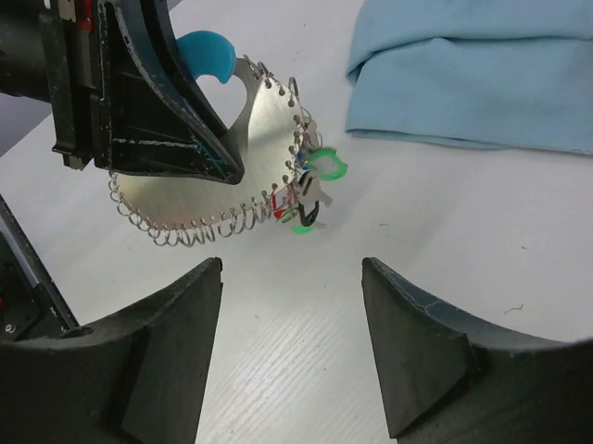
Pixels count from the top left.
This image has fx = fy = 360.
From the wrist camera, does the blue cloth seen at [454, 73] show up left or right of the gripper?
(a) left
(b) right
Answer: b
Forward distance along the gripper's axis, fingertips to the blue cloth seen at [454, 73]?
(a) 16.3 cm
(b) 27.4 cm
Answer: b
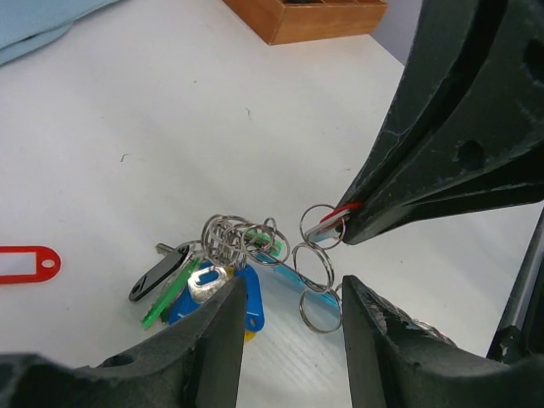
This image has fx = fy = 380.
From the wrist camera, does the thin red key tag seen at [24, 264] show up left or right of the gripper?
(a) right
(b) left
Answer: b
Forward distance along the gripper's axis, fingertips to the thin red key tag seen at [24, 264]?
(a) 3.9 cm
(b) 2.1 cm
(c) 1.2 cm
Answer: a
